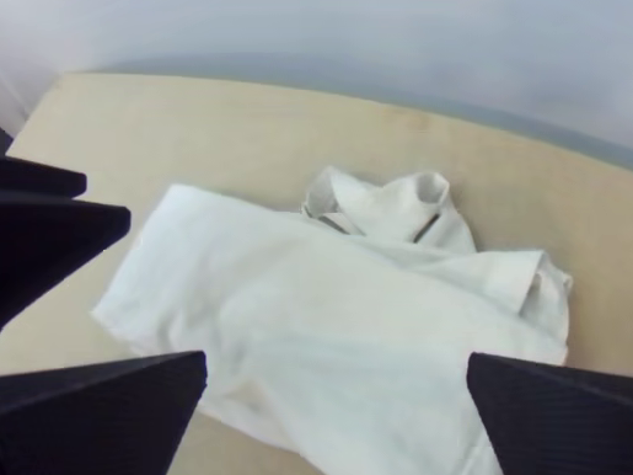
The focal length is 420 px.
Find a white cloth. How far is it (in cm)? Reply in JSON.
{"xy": [337, 321], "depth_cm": 23.9}
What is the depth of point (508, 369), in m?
0.086
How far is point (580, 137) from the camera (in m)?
0.316
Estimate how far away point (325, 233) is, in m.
0.257
